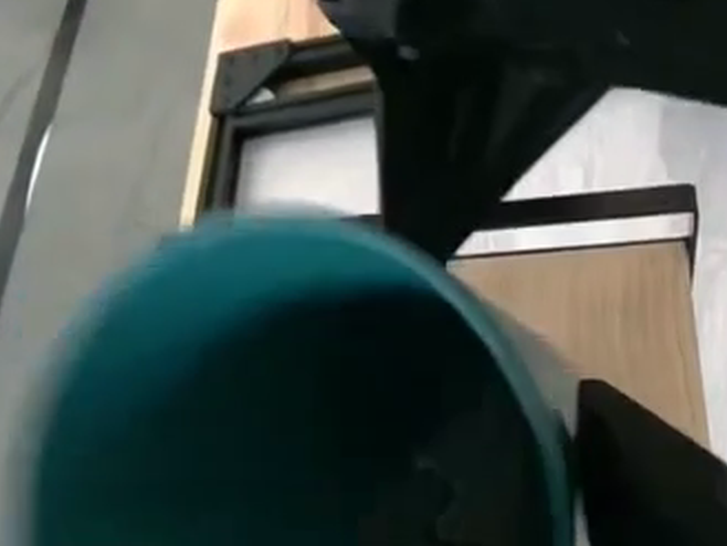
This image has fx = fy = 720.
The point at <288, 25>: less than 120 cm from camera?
yes

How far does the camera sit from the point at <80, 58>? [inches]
Looks like 85.6 in.

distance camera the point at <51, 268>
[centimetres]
It's 182.7 cm away.

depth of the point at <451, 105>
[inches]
5.9 in.

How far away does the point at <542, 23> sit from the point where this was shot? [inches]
I'd estimate 2.6 in.

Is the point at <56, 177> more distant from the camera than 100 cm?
yes

